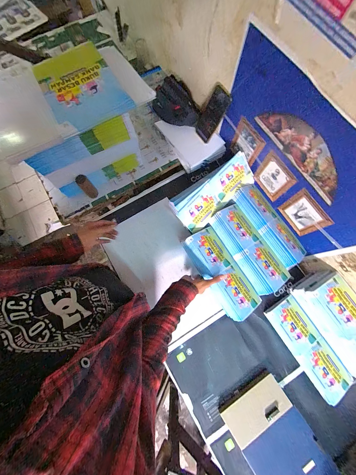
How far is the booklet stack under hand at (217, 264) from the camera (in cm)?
65.1
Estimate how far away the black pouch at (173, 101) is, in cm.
72.6
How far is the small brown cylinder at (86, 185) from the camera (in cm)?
67.5
